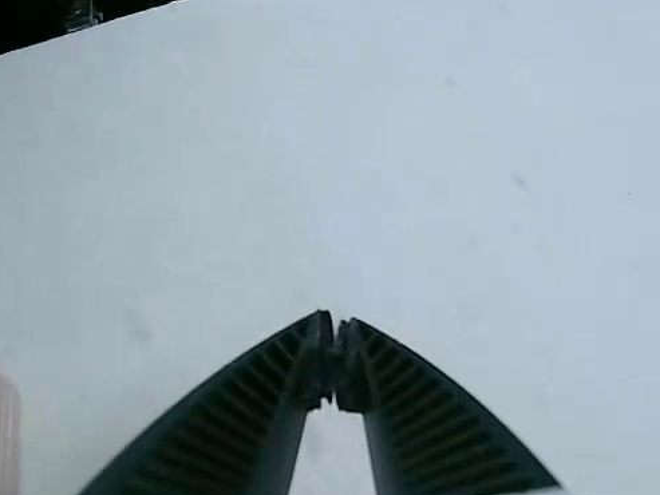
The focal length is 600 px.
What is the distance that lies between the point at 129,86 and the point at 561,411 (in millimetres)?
319

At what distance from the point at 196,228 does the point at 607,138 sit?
0.755 feet

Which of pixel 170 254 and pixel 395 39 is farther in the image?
pixel 395 39

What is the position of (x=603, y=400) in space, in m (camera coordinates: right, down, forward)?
(0.116, 0.065, 0.248)

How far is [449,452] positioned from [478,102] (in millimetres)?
296

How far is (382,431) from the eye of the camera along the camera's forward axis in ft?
0.331

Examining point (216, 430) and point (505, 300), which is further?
point (505, 300)

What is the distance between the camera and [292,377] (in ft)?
0.370

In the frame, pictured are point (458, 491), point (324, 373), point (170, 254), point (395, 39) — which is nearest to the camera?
point (458, 491)

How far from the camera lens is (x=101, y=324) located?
0.300 meters

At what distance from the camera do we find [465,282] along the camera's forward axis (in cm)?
28.8

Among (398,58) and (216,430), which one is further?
(398,58)

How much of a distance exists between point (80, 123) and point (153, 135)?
0.049m

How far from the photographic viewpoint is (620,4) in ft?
1.273

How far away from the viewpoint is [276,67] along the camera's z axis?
391mm

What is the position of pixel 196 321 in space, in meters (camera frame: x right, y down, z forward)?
(-0.064, 0.036, 0.295)

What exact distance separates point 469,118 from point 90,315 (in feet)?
0.753

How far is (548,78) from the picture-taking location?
0.359 m

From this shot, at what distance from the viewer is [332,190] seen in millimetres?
330

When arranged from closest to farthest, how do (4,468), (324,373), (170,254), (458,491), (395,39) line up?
(458,491) → (324,373) → (4,468) → (170,254) → (395,39)

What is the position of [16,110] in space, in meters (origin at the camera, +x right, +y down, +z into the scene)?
(-0.195, -0.086, 0.395)

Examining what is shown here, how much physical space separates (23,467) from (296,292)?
137 millimetres

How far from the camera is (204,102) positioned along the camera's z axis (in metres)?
0.380
